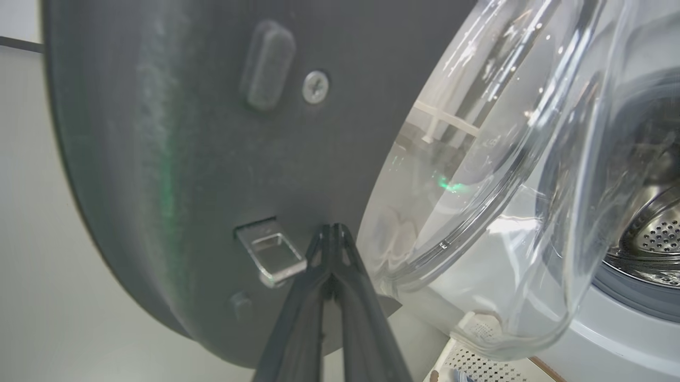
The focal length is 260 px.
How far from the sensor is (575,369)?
0.409 meters

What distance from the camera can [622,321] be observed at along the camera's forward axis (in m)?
0.364

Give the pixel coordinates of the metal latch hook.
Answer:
(272, 253)

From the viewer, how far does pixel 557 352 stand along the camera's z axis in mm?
422

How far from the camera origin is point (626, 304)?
1.170 ft

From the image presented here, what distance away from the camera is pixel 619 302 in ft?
1.188

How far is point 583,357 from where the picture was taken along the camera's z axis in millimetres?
397

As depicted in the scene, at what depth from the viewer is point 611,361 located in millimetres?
371
